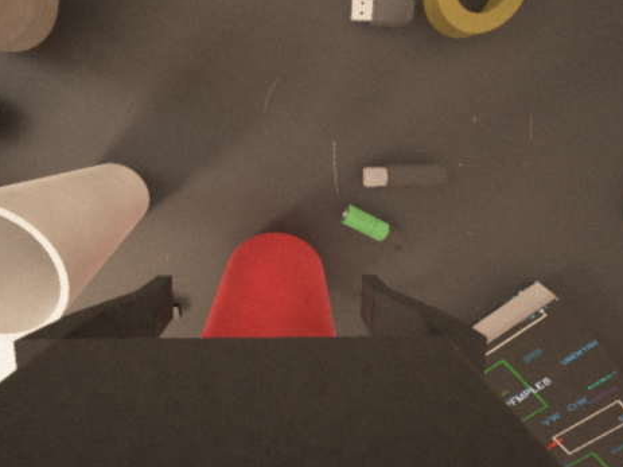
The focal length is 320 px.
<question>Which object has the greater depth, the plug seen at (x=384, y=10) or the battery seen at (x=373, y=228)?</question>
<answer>battery</answer>
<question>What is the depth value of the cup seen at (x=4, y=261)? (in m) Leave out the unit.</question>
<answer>0.163</answer>
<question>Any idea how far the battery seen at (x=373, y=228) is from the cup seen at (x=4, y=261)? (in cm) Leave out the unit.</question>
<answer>21.8</answer>
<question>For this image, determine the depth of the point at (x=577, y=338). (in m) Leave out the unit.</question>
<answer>0.275</answer>
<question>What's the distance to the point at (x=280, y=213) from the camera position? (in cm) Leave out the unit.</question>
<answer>23.9</answer>
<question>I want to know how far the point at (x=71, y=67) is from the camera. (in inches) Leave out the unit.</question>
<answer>7.4</answer>
